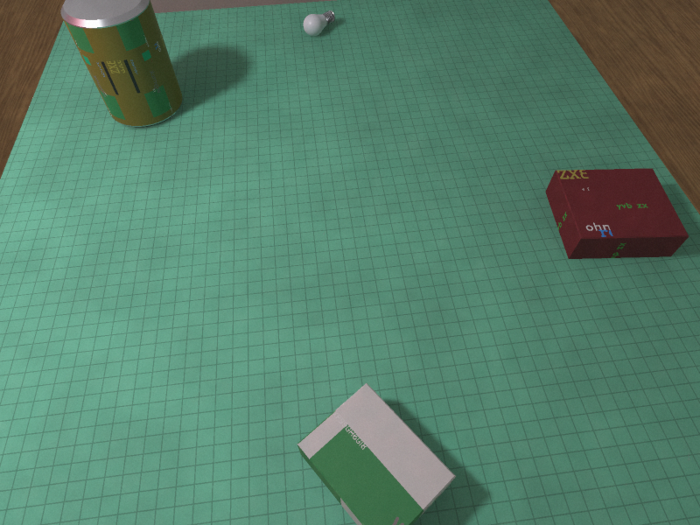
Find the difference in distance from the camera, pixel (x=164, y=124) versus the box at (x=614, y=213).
0.109 m
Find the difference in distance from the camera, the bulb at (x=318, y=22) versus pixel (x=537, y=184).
0.125 m
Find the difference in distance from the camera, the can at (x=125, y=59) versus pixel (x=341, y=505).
0.139 m
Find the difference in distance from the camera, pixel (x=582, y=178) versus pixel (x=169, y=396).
0.077 m
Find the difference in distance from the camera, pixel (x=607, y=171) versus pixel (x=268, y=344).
0.059 m
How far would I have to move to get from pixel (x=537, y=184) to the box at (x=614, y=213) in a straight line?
0.077 m
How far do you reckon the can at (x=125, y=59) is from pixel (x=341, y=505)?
0.401 m
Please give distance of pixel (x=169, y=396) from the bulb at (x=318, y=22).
0.447 m
